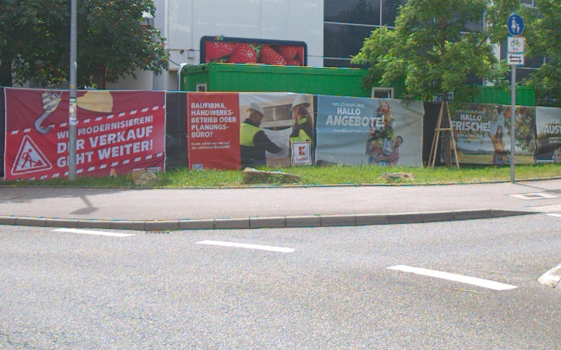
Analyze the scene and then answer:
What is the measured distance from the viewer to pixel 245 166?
1996 cm

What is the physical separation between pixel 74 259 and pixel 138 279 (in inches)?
58.4

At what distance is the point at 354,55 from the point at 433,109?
6.49 meters

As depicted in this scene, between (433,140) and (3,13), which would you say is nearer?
(3,13)

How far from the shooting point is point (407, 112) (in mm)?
22524

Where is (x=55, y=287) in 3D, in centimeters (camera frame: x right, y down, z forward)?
(-215, 103, 799)

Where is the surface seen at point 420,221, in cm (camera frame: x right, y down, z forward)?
(205, 64, 1200)

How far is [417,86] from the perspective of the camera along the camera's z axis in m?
21.3

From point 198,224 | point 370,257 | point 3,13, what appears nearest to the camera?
point 370,257

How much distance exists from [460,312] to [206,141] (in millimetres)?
13548

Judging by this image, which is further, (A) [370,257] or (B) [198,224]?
(B) [198,224]

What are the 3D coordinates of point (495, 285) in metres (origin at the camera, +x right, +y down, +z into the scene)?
(1.97, 0.97, 7.51)

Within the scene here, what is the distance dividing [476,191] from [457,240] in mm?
5079

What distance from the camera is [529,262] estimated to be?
28.4 ft

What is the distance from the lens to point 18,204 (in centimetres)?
1403

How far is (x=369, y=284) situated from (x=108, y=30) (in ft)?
38.8

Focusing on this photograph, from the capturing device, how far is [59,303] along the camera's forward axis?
7.30 meters

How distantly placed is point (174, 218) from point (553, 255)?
18.2 ft

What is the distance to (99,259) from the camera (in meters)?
9.49

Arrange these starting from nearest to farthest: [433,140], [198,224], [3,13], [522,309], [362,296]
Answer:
1. [522,309]
2. [362,296]
3. [198,224]
4. [3,13]
5. [433,140]

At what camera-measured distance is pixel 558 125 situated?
82.0 feet

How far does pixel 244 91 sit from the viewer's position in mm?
21534

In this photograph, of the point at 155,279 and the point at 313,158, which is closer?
the point at 155,279
